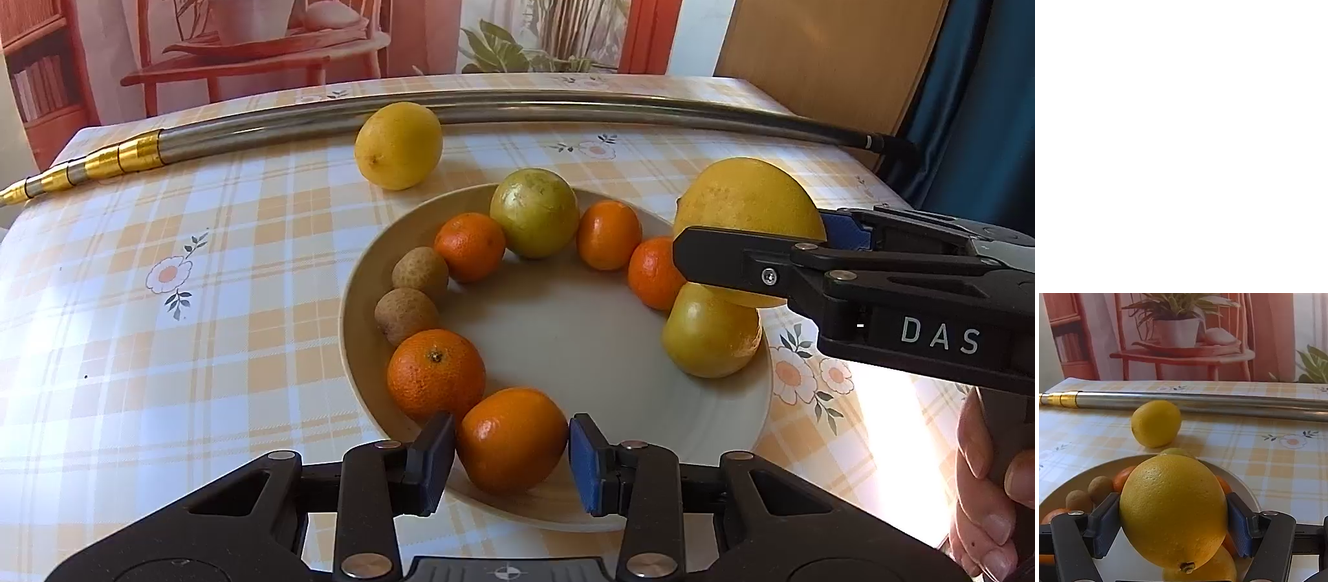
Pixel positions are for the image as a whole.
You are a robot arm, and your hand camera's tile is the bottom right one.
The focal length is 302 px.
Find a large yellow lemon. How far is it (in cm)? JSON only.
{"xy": [1174, 512], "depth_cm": 11.1}
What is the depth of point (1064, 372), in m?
1.094
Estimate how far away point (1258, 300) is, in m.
0.686
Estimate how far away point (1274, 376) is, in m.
0.778
